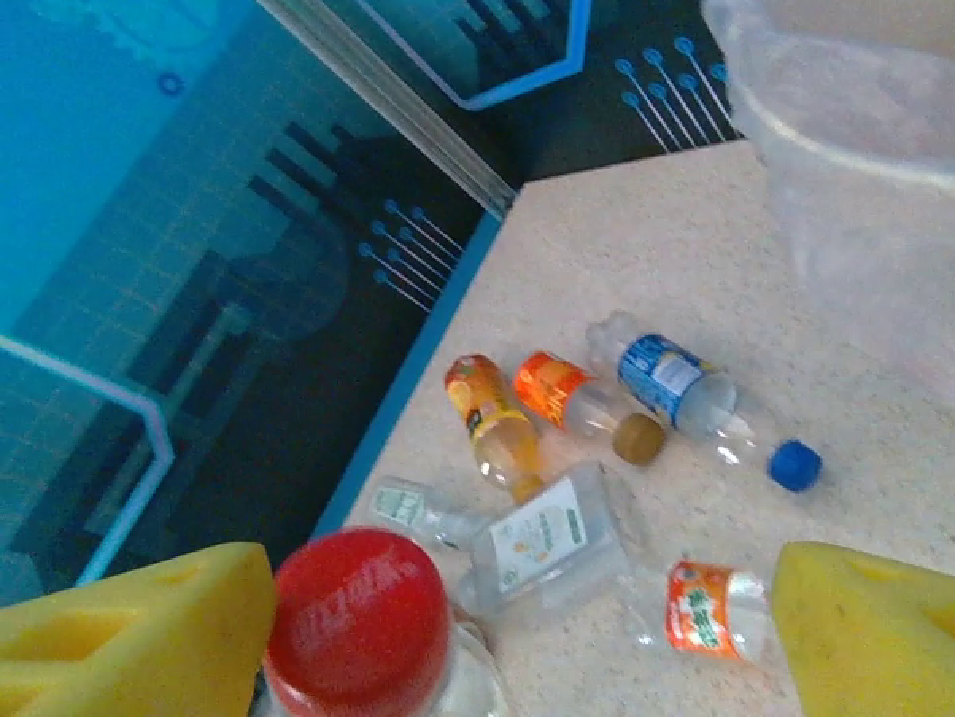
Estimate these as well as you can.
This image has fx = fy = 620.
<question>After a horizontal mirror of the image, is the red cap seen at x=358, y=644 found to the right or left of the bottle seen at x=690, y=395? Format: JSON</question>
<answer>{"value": "right"}</answer>
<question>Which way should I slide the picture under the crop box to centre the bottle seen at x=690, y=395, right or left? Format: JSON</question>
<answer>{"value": "left"}</answer>
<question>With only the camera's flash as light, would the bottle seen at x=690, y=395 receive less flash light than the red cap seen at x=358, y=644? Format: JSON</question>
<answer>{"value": "yes"}</answer>
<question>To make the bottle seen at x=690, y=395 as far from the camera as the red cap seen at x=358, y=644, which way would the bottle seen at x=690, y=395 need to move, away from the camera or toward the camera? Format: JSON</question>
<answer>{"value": "toward the camera"}</answer>
